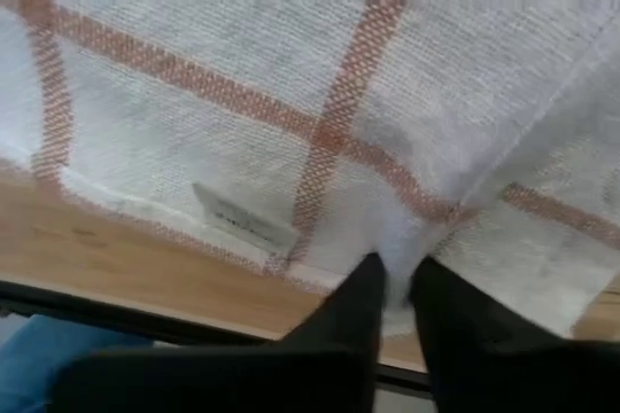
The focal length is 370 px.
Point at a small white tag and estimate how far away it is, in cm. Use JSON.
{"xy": [243, 223], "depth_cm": 10.7}
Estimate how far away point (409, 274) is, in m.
0.109
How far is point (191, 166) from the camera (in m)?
0.098
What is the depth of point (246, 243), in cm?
11.2
